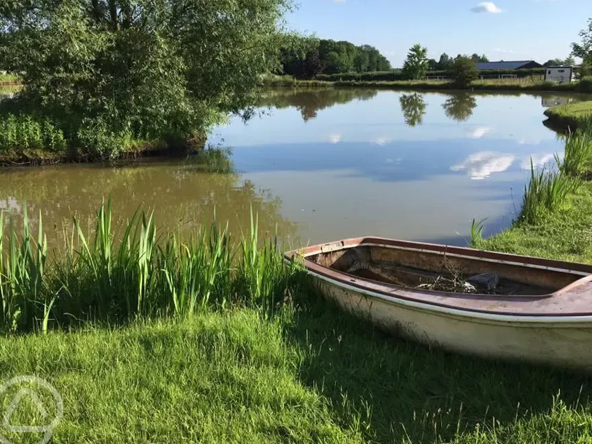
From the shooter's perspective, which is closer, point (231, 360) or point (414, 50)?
point (231, 360)

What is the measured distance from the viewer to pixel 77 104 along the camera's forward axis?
43.6 feet

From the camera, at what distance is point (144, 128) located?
14.3 meters

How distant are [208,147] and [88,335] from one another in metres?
13.8

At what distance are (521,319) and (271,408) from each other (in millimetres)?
1412

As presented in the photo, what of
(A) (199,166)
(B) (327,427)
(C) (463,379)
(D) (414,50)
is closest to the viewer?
(B) (327,427)

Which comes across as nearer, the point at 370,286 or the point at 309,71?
the point at 370,286

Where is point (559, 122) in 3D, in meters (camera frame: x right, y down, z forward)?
(11.27, -4.27, 21.56)

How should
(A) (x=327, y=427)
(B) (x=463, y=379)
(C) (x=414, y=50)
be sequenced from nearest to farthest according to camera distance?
1. (A) (x=327, y=427)
2. (B) (x=463, y=379)
3. (C) (x=414, y=50)

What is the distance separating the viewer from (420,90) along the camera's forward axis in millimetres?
54284

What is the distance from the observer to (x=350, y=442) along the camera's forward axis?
2.41 metres

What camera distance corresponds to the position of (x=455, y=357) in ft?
10.3

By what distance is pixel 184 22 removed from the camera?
13.4 meters

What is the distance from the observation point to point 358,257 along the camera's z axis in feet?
16.0

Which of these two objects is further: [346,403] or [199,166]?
[199,166]

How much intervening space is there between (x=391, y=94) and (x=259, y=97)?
3541cm

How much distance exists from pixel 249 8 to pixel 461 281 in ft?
38.1

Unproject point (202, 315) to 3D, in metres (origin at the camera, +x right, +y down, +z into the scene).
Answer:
(-0.67, 0.67, 3.73)

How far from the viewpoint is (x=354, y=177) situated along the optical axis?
11613mm

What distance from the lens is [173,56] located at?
42.6 feet

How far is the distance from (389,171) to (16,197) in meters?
8.02

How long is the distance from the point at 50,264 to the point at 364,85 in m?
62.0

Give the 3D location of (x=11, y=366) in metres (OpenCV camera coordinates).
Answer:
(-1.66, 0.84, 3.08)
